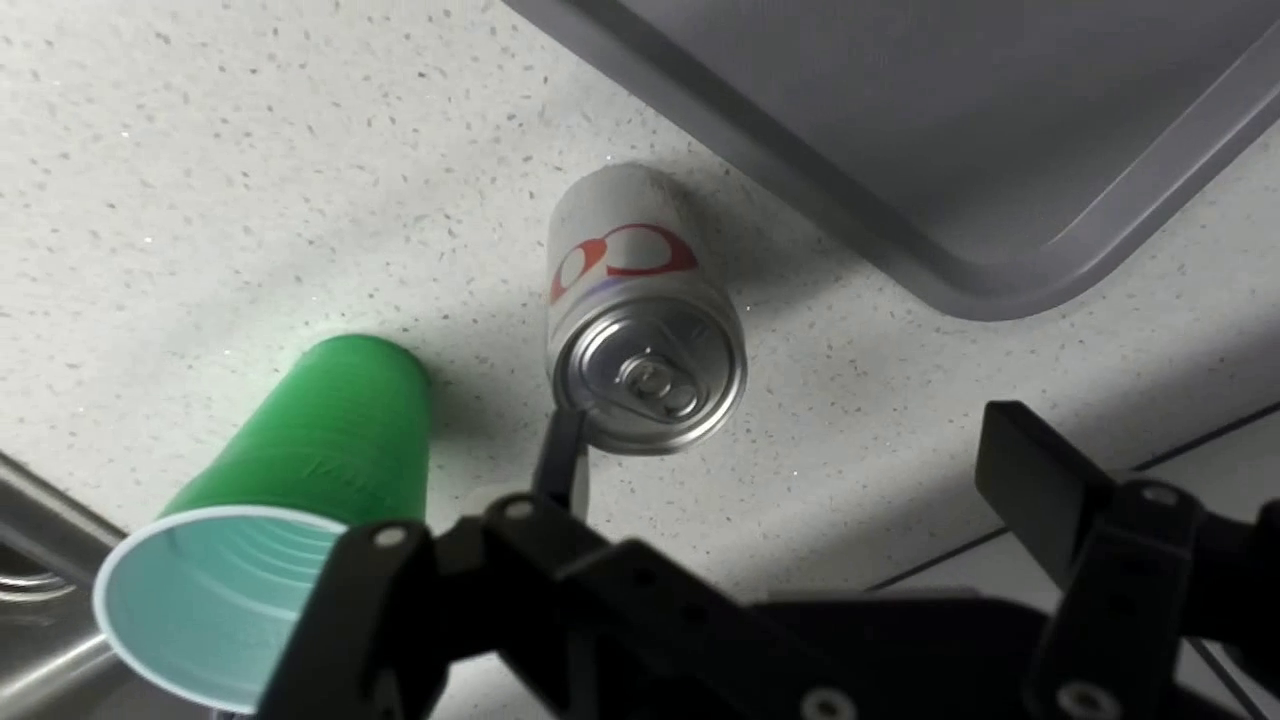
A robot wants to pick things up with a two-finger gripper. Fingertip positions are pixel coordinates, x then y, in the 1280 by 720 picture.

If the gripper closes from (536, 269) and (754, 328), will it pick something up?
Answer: Yes

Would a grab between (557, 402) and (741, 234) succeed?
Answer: Yes

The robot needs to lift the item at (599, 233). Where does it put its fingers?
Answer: [[514, 348], [764, 296]]

